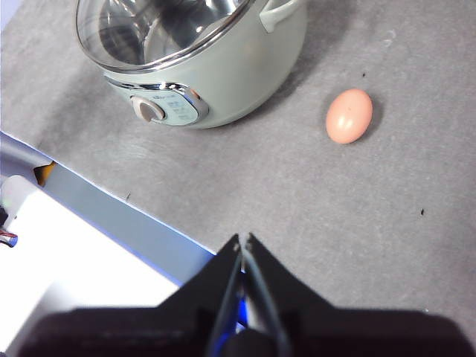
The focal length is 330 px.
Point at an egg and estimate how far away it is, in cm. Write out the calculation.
Pixel: (349, 113)
Edges: (336, 141), (362, 90)
Apparent span = sqrt((362 - 336)**2 + (141 - 90)**2) = 57 px
Real span ~ 5.8 cm
Distance from the camera = focal length * real span / apparent span = 330 * 5.8 / 57 = 33.6 cm
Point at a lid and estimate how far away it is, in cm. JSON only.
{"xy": [128, 35], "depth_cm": 43.6}
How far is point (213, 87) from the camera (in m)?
0.34
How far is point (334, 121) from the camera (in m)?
0.34
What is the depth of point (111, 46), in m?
0.39
